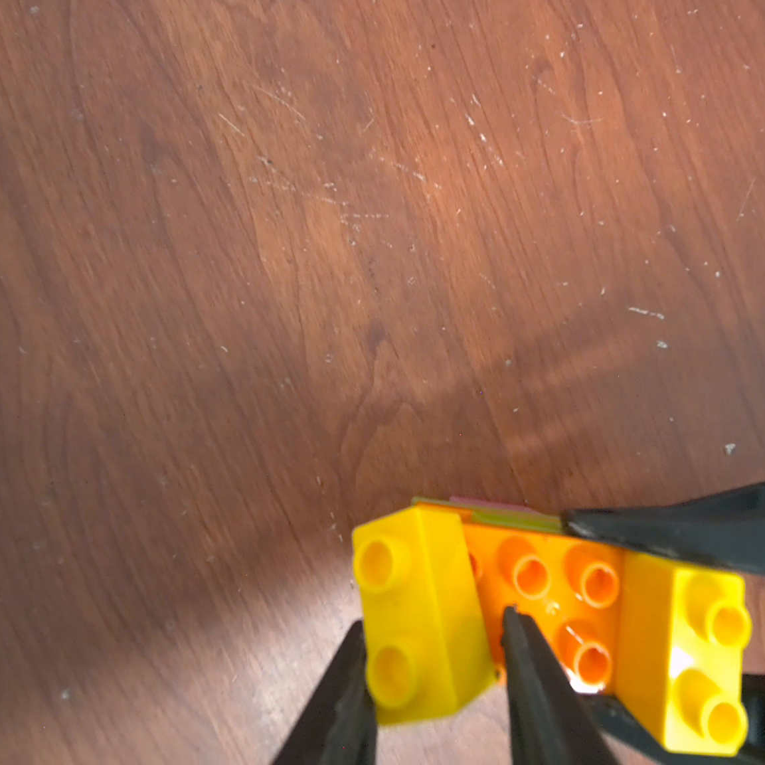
Is the small yellow lego brick located at (429, 667) less than 44 millimeters from the gripper's fingertips? (Y/N) Y
